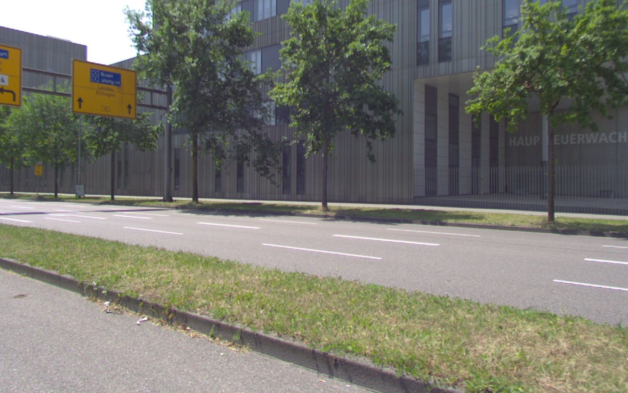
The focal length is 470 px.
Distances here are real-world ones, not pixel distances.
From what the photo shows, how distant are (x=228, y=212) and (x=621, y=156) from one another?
30.5 metres

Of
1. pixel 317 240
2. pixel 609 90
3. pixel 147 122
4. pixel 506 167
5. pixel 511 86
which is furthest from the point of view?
pixel 506 167

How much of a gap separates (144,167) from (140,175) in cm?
92

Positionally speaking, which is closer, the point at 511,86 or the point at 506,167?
the point at 511,86

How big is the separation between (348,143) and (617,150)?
22033 mm

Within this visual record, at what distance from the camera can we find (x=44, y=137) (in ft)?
129

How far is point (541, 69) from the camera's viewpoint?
16.5 meters

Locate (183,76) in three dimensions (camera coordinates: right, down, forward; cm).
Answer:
(-816, -728, 2876)

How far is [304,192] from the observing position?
32.2m

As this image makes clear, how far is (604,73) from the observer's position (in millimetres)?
15636

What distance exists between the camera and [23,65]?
25.7 m

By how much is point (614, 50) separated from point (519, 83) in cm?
285

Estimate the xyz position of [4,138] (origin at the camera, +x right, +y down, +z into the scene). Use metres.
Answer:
(-31.50, -5.67, 46.37)

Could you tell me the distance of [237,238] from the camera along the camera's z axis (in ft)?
39.9

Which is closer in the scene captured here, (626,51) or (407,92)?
(626,51)

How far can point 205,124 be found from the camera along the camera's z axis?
98.6 feet

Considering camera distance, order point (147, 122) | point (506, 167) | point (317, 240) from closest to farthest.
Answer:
point (317, 240) < point (147, 122) < point (506, 167)

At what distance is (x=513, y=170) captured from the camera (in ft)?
135

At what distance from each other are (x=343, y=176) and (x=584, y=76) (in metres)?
15.6

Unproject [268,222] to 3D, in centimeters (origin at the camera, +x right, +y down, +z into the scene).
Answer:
(-179, 98, 1851)

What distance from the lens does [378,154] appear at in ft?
93.8

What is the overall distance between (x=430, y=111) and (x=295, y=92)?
1008cm

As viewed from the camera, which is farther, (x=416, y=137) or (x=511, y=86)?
(x=416, y=137)
